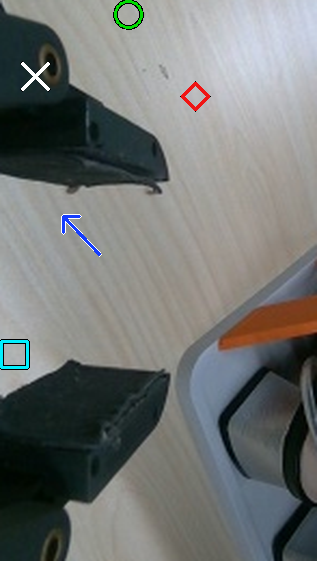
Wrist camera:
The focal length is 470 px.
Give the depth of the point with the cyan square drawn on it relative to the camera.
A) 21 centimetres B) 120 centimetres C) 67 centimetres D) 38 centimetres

A

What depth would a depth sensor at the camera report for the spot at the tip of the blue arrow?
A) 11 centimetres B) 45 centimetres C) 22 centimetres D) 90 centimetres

C

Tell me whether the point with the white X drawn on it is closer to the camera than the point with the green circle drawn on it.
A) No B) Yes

B

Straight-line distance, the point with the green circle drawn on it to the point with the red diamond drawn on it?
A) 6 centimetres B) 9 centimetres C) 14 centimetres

A

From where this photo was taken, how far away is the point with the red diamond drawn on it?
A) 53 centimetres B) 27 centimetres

B

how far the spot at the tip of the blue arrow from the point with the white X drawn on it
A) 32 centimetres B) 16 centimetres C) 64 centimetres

B

